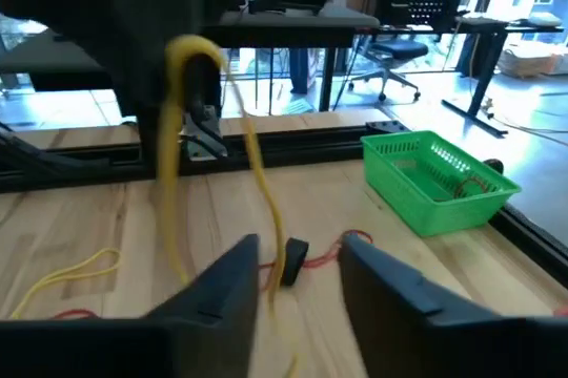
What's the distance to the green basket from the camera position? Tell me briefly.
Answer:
Around 43.5 cm.
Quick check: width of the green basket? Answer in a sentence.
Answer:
I'd estimate 16.9 cm.
